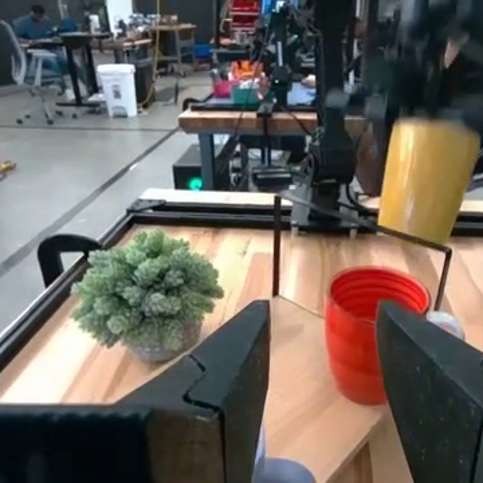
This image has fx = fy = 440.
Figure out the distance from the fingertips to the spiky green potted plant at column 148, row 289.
around 37.1cm
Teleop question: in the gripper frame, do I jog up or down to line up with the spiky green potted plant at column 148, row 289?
down
